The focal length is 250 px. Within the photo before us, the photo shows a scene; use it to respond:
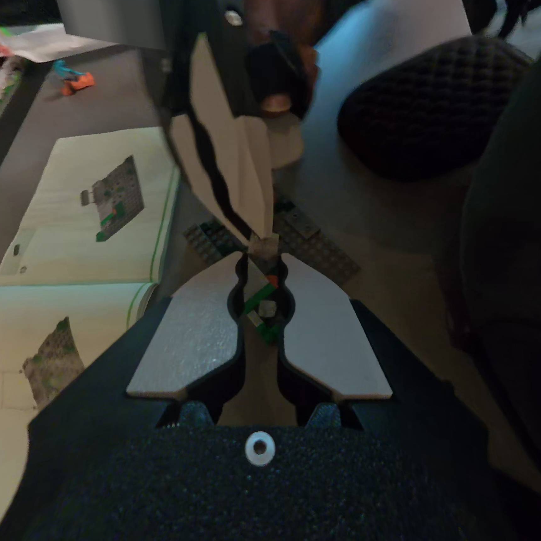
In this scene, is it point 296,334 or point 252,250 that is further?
point 252,250

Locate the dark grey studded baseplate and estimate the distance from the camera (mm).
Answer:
(315, 249), 221 mm

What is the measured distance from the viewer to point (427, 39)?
0.976 feet

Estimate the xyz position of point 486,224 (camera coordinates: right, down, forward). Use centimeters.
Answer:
(14.2, -2.9, 17.1)

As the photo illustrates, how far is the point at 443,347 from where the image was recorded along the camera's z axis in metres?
0.18

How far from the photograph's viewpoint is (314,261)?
0.22 m

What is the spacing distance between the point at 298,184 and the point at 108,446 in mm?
240

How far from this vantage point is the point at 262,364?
195 mm

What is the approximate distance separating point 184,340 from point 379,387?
55 mm

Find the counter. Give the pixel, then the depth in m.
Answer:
(99, 102), 0.338 m

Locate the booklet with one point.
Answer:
[70, 220]

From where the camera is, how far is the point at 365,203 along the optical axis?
234 millimetres

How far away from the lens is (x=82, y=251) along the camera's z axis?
0.25 m

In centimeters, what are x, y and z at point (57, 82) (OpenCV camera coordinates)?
(-31.2, -27.4, 36.9)

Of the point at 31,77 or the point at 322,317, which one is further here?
the point at 31,77

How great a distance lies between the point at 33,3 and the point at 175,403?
0.18 meters

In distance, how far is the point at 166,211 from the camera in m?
0.26

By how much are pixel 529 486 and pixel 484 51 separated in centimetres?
35.5

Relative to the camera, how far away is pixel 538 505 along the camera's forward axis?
142mm

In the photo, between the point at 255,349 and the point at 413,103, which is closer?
the point at 255,349
